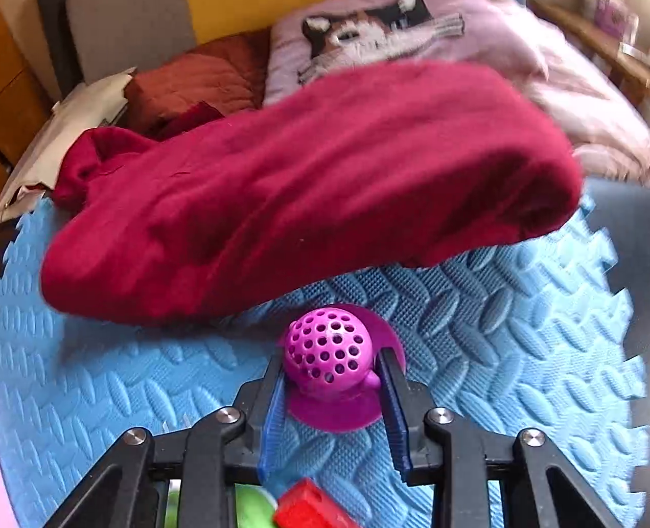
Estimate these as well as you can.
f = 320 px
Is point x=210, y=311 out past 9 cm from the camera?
yes
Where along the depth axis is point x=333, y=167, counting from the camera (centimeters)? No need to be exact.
13
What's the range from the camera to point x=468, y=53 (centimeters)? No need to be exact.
26
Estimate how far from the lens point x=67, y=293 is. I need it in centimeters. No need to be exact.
13
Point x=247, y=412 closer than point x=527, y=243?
yes
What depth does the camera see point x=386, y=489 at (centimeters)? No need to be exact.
11
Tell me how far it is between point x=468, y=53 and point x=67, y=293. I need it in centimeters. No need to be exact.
42
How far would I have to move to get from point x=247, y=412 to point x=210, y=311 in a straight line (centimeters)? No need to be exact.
8
